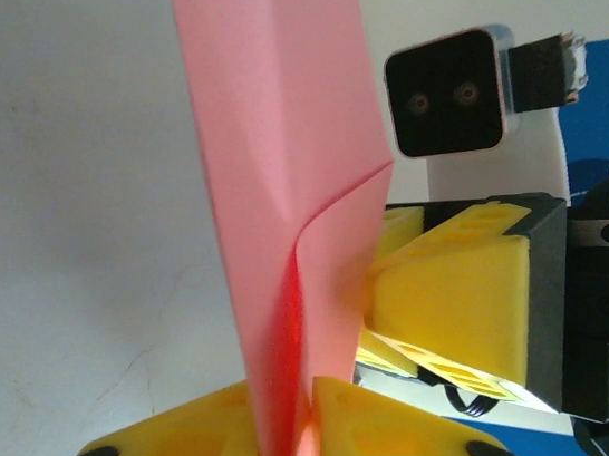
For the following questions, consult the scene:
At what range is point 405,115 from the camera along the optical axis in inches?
6.90

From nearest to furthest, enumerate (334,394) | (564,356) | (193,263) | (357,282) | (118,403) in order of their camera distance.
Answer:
(334,394), (357,282), (564,356), (118,403), (193,263)

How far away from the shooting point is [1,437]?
153mm

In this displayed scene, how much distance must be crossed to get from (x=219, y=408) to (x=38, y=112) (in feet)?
0.499

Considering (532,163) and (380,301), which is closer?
(380,301)

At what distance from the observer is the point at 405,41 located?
25.20 inches

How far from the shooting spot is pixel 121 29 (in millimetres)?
211

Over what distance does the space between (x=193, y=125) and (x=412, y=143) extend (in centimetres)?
14.7

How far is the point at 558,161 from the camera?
0.540ft

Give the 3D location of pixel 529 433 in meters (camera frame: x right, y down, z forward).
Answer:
(0.312, 0.285, 0.614)

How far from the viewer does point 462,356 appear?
97mm

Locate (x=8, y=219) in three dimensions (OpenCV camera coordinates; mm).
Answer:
(-110, -3, 157)

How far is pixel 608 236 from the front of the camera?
0.146 metres

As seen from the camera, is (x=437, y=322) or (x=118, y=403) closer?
(x=437, y=322)

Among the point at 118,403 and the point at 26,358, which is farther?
the point at 118,403

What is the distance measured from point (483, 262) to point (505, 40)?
9.6 centimetres

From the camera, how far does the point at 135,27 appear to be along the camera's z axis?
220 millimetres

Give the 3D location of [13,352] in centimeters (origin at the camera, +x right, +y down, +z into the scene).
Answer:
(-11.0, 4.7, 15.8)

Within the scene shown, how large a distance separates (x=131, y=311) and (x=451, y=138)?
0.170 m

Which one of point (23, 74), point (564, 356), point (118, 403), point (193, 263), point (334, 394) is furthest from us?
point (193, 263)

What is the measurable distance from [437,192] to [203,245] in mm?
154

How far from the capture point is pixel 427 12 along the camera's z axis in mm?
628

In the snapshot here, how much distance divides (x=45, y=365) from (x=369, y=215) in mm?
148
